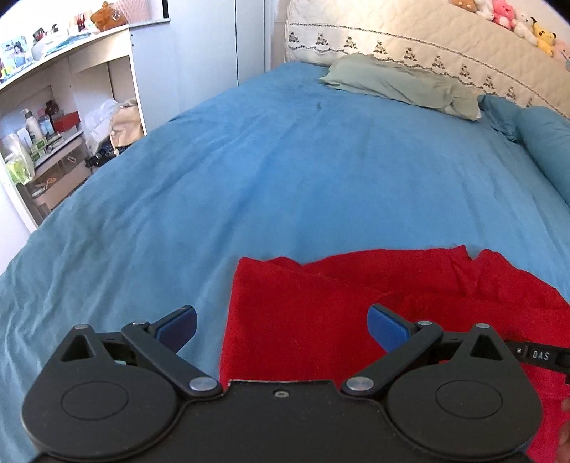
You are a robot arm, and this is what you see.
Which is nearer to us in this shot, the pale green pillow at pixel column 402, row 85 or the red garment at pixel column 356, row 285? the red garment
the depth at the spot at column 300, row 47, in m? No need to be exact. 1.14 m
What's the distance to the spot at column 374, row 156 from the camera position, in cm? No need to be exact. 49 cm
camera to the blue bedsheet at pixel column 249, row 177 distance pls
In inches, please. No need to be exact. 16 in
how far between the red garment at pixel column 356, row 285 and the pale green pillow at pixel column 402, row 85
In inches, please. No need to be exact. 38 in
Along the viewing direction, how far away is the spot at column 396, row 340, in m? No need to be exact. 0.10 m
